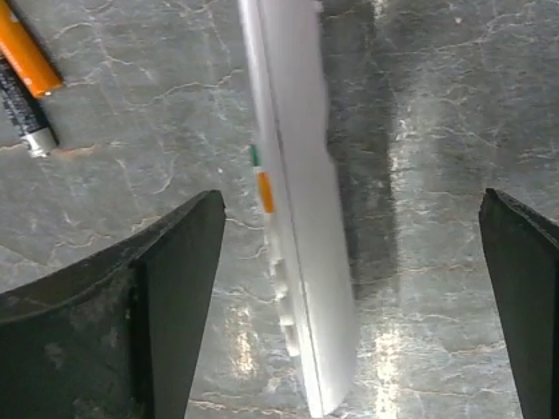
approach-axis distance from fingertips to the dark grey battery: 2.0 inches
the dark grey battery left/right of gripper: Left
